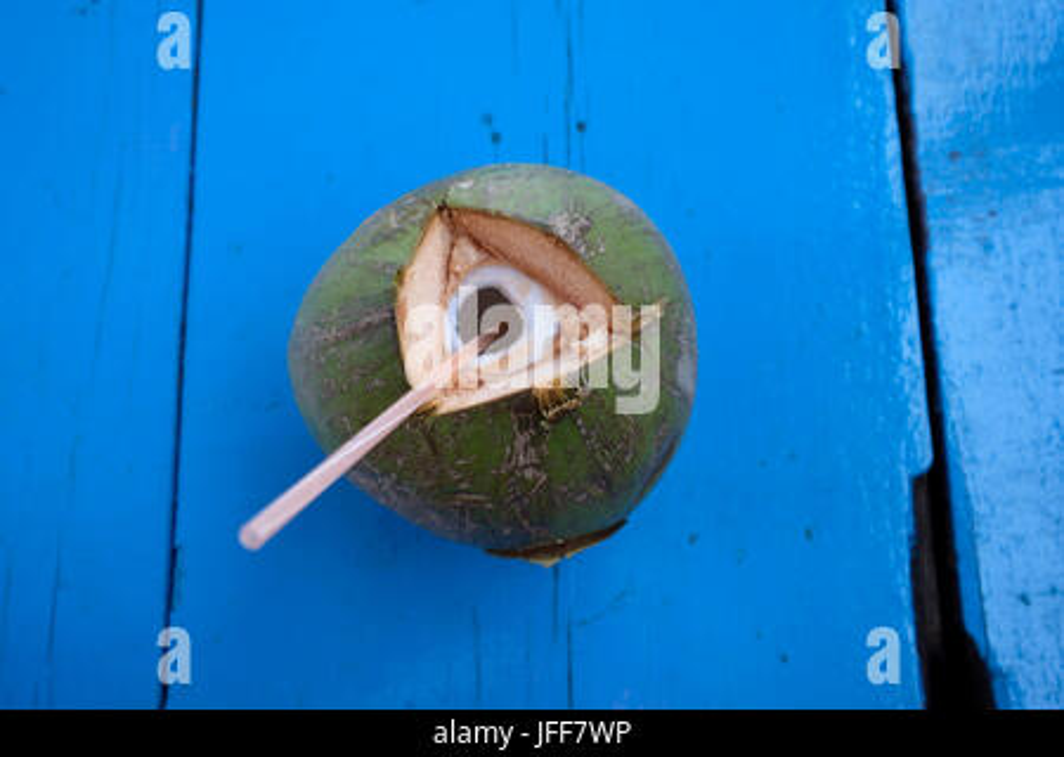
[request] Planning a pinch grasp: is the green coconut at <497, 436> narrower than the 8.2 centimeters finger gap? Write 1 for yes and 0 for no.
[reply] 0
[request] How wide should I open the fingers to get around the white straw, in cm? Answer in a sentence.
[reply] I'd say 0.8 centimeters.
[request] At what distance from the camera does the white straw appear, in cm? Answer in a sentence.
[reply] I'd estimate 43.7 centimeters.
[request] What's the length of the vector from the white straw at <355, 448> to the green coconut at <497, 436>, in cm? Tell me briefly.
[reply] 9.5 centimeters
